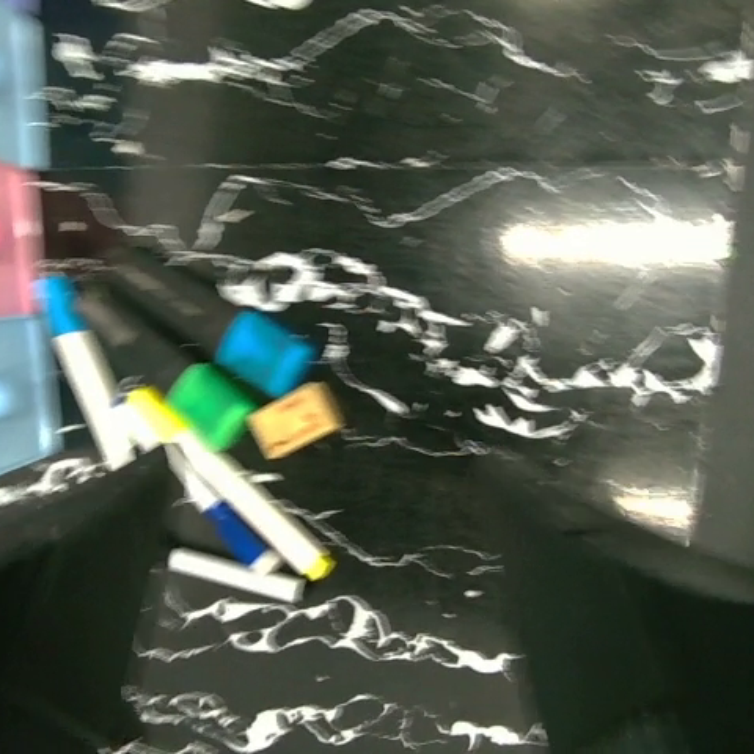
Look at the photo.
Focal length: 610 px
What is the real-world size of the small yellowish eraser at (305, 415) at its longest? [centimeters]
3.8 cm

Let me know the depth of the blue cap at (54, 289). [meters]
0.303 m

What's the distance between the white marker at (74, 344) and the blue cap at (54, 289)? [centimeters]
3.1 cm

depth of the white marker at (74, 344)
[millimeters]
299 mm

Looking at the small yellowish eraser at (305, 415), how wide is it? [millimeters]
23 mm

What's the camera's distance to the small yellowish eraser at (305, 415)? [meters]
0.266 m

